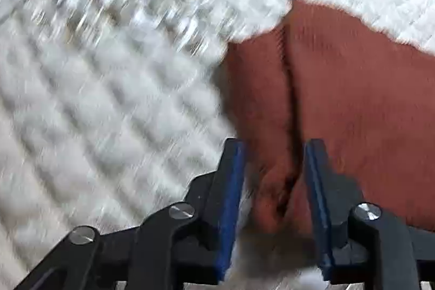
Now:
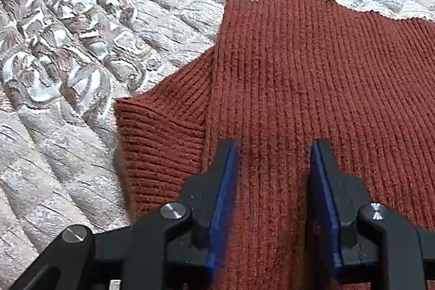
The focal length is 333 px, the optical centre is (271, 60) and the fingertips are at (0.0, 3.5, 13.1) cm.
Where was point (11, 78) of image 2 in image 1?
[110, 6]
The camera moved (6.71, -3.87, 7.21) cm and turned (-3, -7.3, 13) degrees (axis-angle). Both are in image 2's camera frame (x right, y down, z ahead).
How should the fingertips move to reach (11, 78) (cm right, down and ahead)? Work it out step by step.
Same point in image 1: (110, 6)
Lens distortion: too large to triangulate
Depth ≈ 16.1 cm
Right of the camera ≈ -16.3 cm
Down from the camera ≈ 1.1 cm
From the fingertips = (right, down, depth) - fingertips = (-16.3, 1.1, 16.1) - (0.0, 3.5, 13.1) = (-16.3, -2.4, 3.0) cm
Would the fingertips close on that exact spot? no
